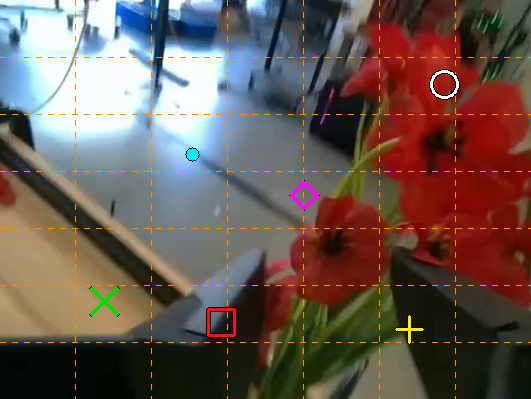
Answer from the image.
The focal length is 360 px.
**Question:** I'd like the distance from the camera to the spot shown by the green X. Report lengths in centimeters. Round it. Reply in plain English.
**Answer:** Approximately 40 cm.

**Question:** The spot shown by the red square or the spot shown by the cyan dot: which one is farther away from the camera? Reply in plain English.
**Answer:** I'd go with the spot shown by the cyan dot.

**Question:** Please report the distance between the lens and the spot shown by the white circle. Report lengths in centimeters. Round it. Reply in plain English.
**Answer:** I'd say 12 cm.

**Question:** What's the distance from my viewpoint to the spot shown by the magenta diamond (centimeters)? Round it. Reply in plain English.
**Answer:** About 226 cm from the camera.

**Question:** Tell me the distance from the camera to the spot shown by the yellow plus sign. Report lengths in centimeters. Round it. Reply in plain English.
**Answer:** That's 9 cm.

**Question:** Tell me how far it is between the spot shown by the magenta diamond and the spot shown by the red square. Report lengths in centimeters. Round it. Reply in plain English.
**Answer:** It's about 221 cm.

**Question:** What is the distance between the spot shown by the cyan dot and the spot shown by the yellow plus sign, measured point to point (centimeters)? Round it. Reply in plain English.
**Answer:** Roughly 229 cm in a straight line.

